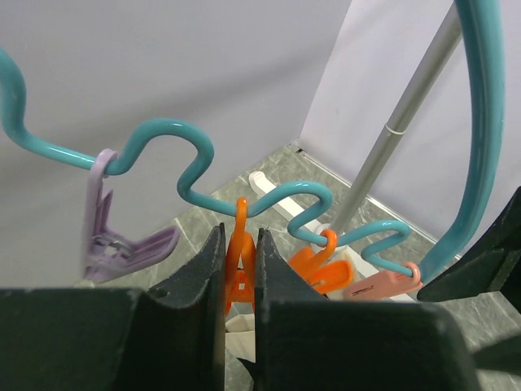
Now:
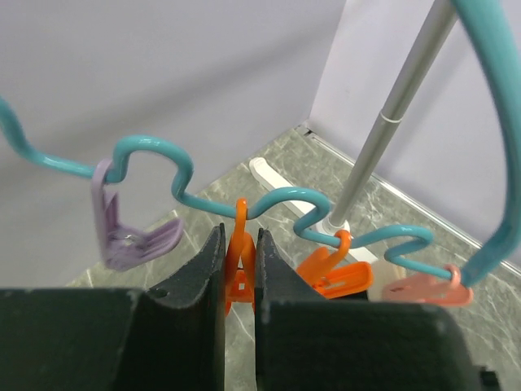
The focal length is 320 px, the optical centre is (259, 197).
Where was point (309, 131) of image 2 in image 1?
[300, 149]
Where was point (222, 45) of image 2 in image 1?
[237, 59]
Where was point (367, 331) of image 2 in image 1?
on the gripper
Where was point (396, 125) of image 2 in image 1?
[400, 136]
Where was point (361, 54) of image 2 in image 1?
[352, 79]
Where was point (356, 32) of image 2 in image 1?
[347, 59]
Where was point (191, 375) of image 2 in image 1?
on the gripper
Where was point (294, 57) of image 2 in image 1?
[293, 77]
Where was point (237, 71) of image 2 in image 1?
[245, 85]
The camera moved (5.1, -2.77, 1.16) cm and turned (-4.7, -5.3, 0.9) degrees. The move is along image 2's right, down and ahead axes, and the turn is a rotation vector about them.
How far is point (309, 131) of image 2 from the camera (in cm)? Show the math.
Match in image 1: (300, 149)
Lens distortion: small
With the camera's turn undone = (300, 149) rotated by (4.7, 5.3, -0.9) degrees = (330, 120)
Shift in x = 330 − 309 = 21 px
Pixels from centre = 330 − 259 = 71 px
Depth = (focal length × move right − pixels from centre × move ahead) / shift = (320 × 5.1 − 71 × 1.16) / 21 = (1632 − 82.36) / 21 = 1549.64 / 21 = 73.8 cm
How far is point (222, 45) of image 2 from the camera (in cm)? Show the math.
Match in image 1: (237, 59)
Lens distortion: small
With the camera's turn undone = (237, 59) rotated by (4.7, 5.3, -0.9) degrees = (264, 27)
Shift in x = 264 − 222 = 42 px
Pixels from centre = 264 − 259 = 5 px
Depth = (focal length × move right − pixels from centre × move ahead) / shift = (320 × 5.1 − 5 × 1.16) / 42 = (1632 − 5.8) / 42 = 1626.2 / 42 = 38.7 cm
